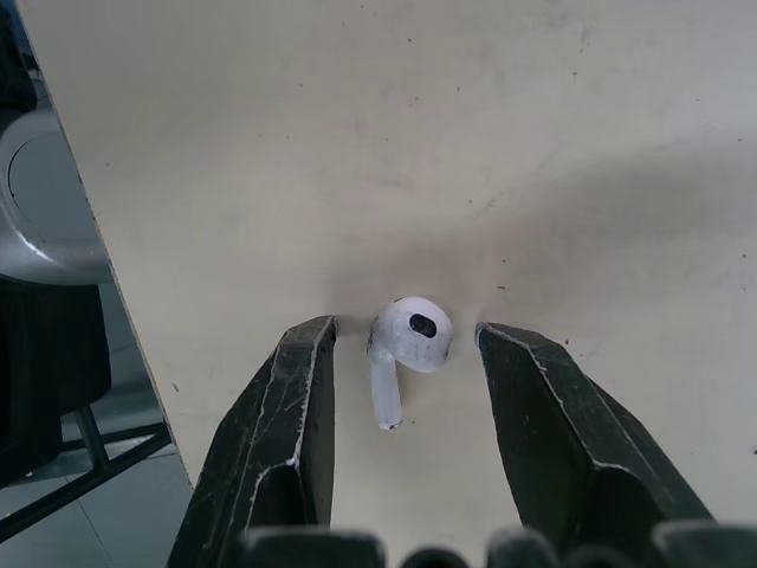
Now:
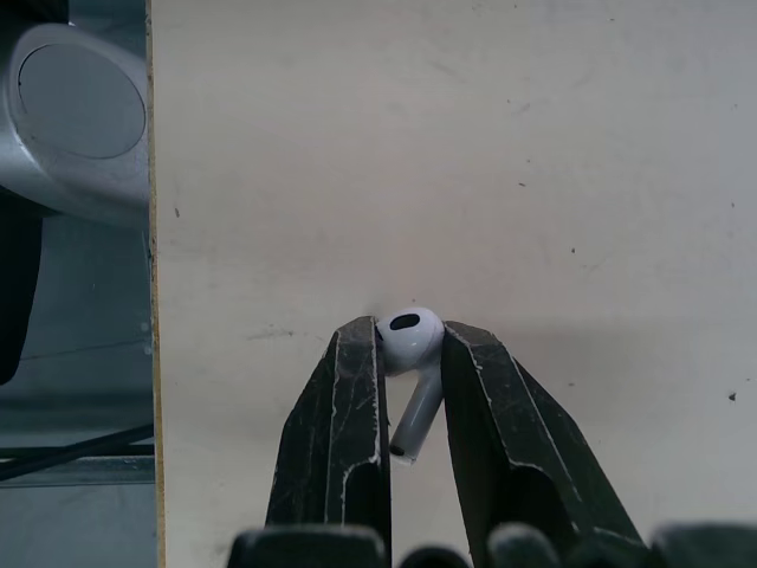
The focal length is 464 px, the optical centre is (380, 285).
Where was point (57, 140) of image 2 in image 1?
[64, 234]
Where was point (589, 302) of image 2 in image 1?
hidden
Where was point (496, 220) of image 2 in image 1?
[473, 373]
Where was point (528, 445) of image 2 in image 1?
on the gripper
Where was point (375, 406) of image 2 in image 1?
on the gripper
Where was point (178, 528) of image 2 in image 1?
out of view
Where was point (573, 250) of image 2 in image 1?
hidden
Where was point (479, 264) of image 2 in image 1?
[462, 421]
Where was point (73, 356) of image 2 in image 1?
hidden
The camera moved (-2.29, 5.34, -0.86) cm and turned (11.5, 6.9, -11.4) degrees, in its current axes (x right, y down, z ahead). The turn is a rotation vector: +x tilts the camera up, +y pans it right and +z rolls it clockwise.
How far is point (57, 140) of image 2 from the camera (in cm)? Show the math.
In image 1: (64, 234)
Lens distortion: small
With the camera's turn undone = (64, 234) rotated by (-11.5, -6.9, 11.4) degrees = (-10, 254)
Shift in y = 254 - 140 = 114 px
Pixels from centre = 254 - 285 = -31 px
Depth = (focal length * move down - pixels from centre * move ahead) / shift = (464 * 5.34 - (-31) * (-0.86)) / 114 = (2477.76 - 26.66) / 114 = 2451.1 / 114 = 21.5 cm
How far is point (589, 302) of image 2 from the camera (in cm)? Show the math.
In image 1: hidden, so can't triangulate
Estimated depth: about 10.0 cm
